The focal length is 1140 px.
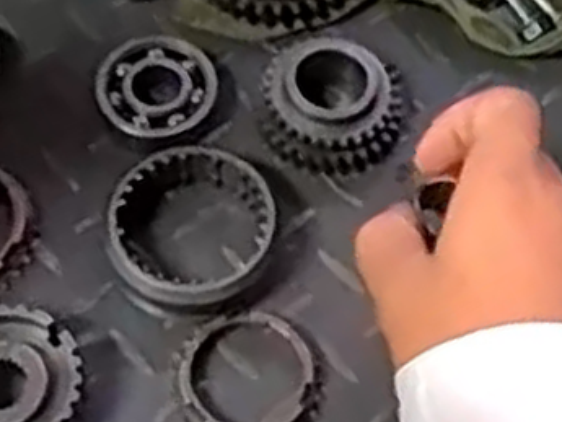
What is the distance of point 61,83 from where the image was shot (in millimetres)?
499

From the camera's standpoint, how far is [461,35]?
512mm

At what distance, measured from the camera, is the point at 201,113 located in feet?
1.60

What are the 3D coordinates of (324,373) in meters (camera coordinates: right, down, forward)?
(0.017, 0.062, 0.448)

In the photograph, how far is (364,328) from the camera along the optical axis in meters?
0.46

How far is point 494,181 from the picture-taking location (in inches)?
14.18

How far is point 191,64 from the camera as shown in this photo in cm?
50.1

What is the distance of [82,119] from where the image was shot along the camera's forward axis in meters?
0.49

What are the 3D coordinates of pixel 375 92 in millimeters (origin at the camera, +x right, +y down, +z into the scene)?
(40, -51, 480)

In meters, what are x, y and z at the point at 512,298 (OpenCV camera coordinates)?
(0.068, 0.026, 0.338)

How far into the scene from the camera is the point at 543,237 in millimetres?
343

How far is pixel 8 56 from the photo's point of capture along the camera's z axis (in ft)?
1.66

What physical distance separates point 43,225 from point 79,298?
0.04 metres
